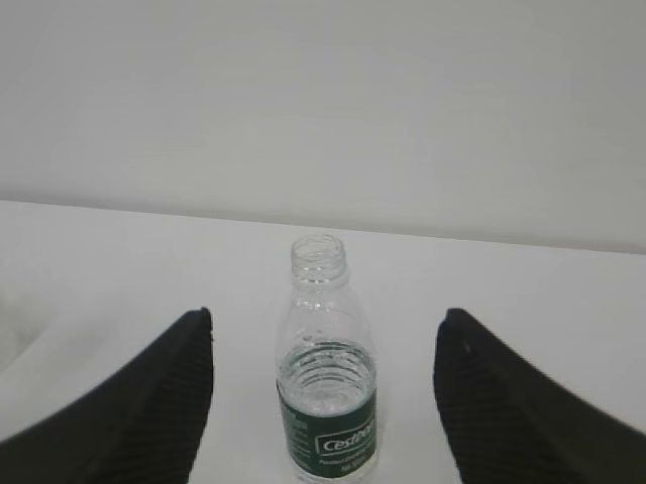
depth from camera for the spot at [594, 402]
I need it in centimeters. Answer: 36.7cm.
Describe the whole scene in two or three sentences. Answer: A clear plastic bottle with a green label stands on a plain white surface in front of a pale grey background. Two black gripper fingers reach in from the lower left and lower right, one on each side of the bottle.
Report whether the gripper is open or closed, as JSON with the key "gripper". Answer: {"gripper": "open"}
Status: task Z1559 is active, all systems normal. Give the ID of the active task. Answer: Z1559
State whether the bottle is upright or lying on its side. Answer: Upright
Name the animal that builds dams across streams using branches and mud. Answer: The beaver
